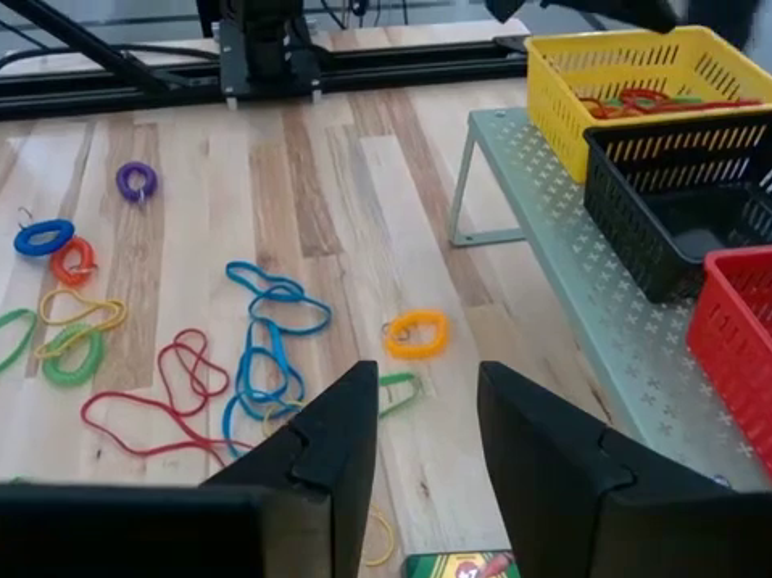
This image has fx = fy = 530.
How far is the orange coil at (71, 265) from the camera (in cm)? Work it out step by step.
Actual size ≈ 4.0 cm
Edge pixels: (58, 278), (90, 247)
Size in the image = √((90 - 58)² + (278 - 247)²) = 45 px
Distance = focal length × actual size / size in the image = 530 × 4.0 / 45 = 47.1 cm
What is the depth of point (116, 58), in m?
0.61
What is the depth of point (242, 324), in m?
0.45
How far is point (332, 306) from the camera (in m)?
0.46
